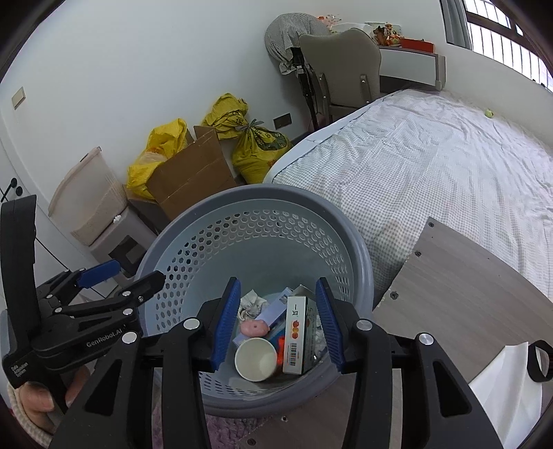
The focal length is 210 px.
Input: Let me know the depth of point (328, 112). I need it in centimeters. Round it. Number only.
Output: 114
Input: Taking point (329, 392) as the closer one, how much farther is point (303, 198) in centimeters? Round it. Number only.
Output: 11
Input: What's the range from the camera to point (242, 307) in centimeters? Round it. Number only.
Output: 38
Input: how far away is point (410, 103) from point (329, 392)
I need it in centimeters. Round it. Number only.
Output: 104
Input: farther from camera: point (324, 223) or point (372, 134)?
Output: point (372, 134)
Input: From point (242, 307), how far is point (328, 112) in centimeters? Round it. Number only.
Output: 125
